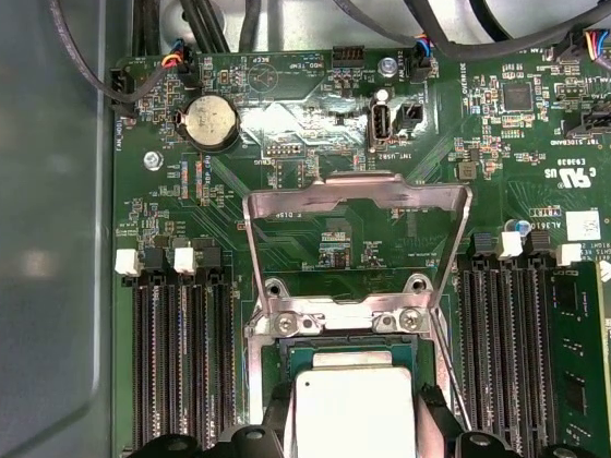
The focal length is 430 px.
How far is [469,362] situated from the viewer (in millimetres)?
161

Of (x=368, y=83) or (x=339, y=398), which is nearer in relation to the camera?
(x=339, y=398)

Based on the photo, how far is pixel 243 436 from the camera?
0.105 m

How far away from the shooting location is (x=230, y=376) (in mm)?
162

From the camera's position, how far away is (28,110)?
0.415 ft

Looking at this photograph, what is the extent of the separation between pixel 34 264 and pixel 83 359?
43mm

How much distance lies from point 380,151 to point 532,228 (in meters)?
0.067

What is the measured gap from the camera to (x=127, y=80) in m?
0.168

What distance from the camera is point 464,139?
0.561 ft

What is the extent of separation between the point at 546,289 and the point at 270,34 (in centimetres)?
15.6

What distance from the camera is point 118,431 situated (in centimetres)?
16.1

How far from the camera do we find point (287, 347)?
0.523 ft

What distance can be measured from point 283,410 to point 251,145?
0.098m

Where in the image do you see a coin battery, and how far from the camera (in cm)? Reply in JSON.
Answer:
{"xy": [207, 123], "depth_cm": 16.7}

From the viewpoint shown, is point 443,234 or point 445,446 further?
point 443,234

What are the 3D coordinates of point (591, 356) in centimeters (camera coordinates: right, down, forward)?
(9.2, 4.1, 13.6)

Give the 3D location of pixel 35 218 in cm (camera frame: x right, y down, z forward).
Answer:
(-8.0, -0.3, 12.8)

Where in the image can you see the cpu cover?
(359, 188)

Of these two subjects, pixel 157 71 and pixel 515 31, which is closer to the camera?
pixel 157 71
